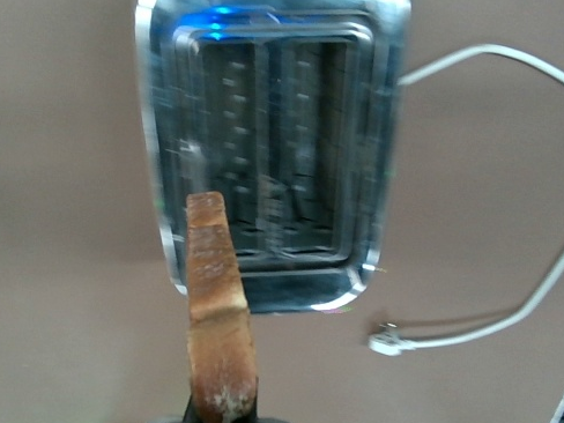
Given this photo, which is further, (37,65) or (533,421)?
(533,421)

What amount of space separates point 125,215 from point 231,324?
381mm

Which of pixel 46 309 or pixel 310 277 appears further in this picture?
pixel 46 309

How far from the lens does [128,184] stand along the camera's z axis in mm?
466

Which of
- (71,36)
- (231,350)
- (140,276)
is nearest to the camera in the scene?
(231,350)

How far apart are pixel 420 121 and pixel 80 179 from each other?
357mm

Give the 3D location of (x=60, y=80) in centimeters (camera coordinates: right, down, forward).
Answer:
(-20.8, -12.3, 41.5)

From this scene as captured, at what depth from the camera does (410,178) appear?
499 mm

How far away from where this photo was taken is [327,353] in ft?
1.964

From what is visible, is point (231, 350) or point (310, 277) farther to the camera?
point (310, 277)

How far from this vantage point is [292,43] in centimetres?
25.7

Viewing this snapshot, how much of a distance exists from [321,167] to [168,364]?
0.384 metres

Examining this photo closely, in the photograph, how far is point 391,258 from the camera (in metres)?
0.542

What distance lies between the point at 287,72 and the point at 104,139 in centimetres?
25.4

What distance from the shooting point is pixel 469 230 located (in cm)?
53.7

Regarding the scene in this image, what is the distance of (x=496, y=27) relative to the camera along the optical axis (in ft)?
1.451

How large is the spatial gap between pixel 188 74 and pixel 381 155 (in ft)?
0.427

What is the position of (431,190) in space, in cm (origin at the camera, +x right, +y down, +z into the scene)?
(16.6, -2.3, 50.9)

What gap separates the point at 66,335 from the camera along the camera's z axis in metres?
0.539

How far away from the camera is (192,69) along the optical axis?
257mm

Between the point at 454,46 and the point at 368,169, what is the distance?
0.225 meters

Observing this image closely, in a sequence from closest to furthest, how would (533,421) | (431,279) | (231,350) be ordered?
(231,350) → (431,279) → (533,421)

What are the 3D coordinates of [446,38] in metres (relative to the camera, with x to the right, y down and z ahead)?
(0.156, -0.164, 0.441)
